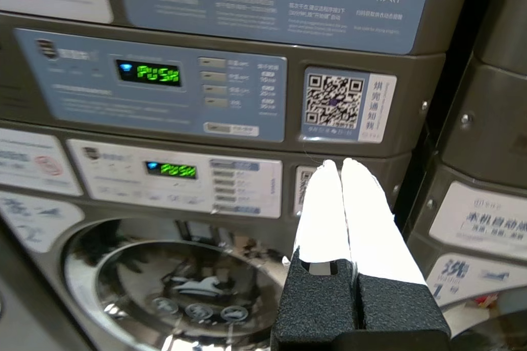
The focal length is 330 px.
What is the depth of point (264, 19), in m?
0.330
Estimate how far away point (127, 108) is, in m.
0.399
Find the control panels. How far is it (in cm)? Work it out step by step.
Position in the image: (153, 96)
Edges: (33, 73), (285, 101)
Apparent size = sqrt((285 - 33)^2 + (101 - 73)^2) = 254 px
Actual size: about 29.2 cm
Depth = focal length * actual size / apparent size = 330 * 29.2 / 254 = 37.9 cm
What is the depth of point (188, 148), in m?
0.435
